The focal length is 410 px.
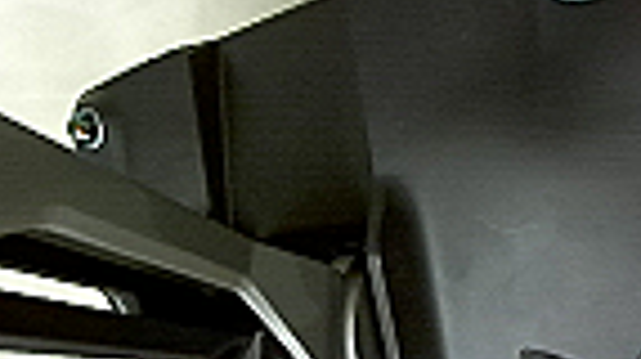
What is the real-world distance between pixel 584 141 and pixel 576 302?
0.119 m

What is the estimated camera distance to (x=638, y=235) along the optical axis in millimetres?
277

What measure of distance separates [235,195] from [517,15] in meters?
0.327

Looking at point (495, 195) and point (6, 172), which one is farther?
point (495, 195)

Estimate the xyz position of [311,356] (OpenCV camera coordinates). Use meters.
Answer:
(-0.006, 0.118, 0.268)

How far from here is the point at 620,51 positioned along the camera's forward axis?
10.72 inches

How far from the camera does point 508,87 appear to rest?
11.95 inches

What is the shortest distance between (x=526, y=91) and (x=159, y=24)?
71.4cm

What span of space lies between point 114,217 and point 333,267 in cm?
17.0

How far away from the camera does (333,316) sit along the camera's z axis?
0.934 ft

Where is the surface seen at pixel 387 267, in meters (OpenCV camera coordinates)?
(0.057, 0.074, 0.340)

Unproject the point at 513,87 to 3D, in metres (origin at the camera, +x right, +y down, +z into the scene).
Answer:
(0.145, -0.069, 0.302)

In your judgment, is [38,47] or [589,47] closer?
[589,47]

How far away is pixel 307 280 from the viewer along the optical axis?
27.5cm

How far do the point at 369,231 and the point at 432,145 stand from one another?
86mm

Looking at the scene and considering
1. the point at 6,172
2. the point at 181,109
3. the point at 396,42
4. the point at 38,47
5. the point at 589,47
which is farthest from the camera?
the point at 38,47

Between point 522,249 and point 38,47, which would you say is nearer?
point 522,249

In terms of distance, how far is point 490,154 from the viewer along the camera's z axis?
311 millimetres

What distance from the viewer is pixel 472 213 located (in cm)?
31.7

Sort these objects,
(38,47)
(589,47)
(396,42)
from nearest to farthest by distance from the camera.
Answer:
(589,47) → (396,42) → (38,47)

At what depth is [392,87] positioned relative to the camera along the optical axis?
0.337m

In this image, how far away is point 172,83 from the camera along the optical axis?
0.462 metres

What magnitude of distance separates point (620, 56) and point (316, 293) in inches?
10.39
